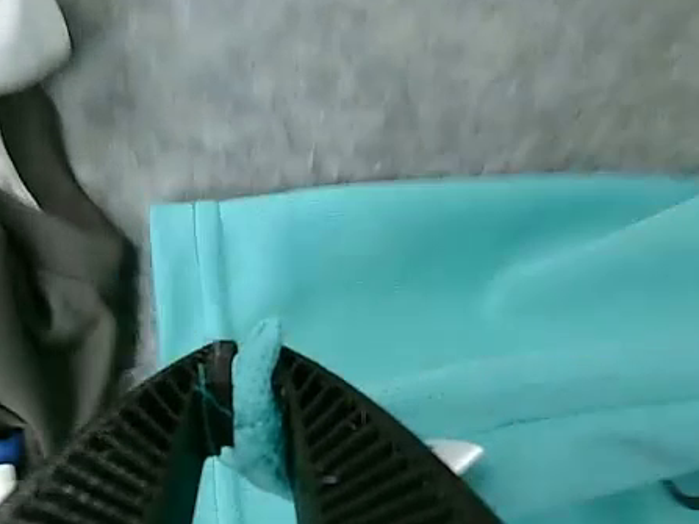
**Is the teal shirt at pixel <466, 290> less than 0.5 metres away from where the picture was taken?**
Yes.

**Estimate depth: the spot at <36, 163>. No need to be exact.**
Maybe 0.21 metres.

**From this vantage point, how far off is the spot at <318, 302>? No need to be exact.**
The camera is 0.20 metres from the spot at <318, 302>.

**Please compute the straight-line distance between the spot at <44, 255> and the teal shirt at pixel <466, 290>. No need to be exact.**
It's about 0.13 metres.

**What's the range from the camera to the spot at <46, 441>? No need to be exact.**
The depth is 0.20 metres.

